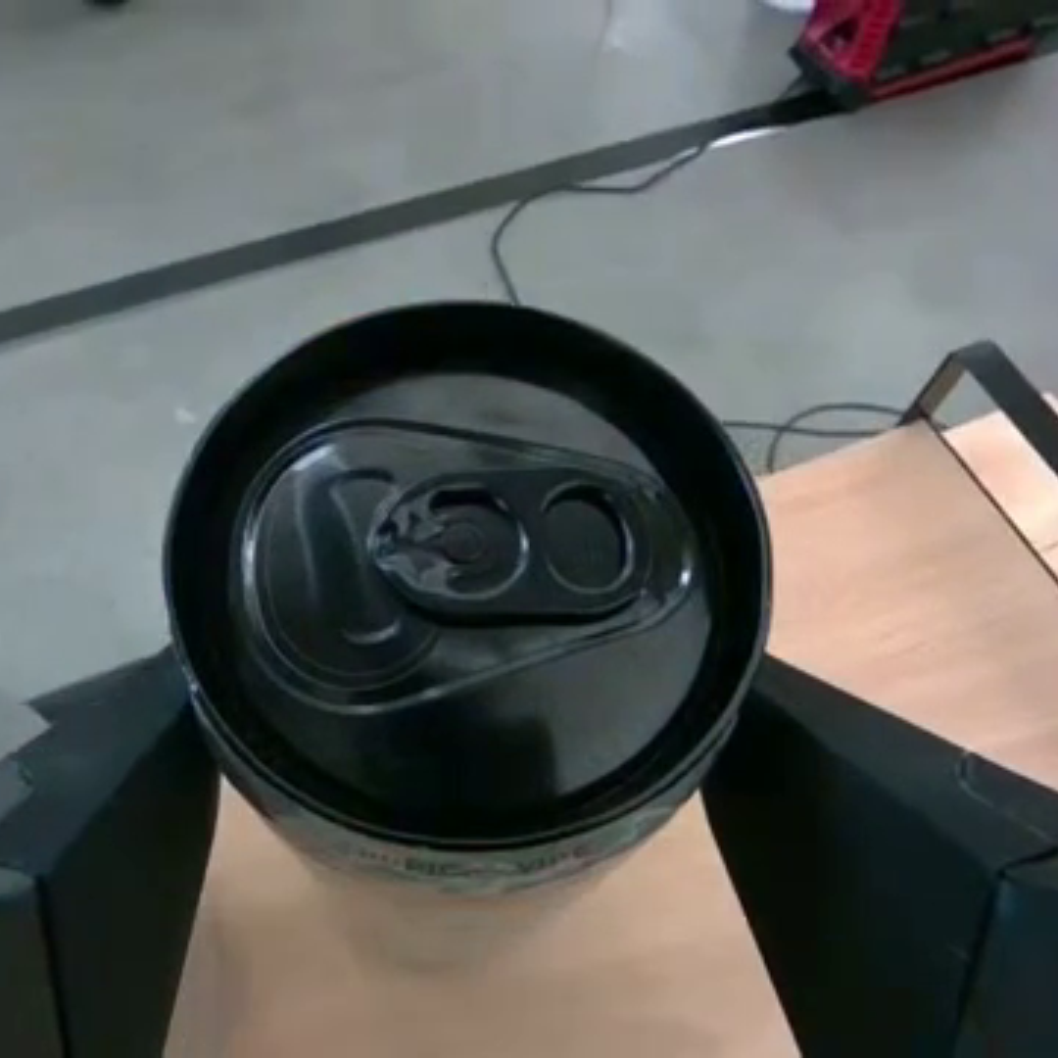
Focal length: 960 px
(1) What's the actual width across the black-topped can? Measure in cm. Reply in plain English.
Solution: Roughly 6 centimetres.
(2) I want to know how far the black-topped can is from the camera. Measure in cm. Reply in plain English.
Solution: That's 9 centimetres.
